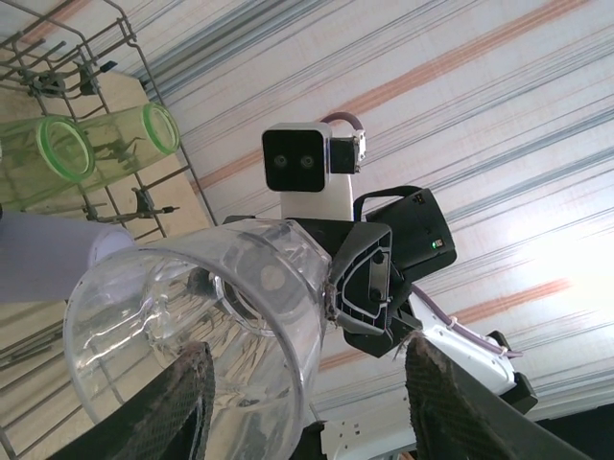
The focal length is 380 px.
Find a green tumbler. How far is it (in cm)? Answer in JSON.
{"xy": [45, 152], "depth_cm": 32.4}
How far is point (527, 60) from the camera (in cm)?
72.4
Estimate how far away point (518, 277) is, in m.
0.81
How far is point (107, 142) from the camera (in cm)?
40.9
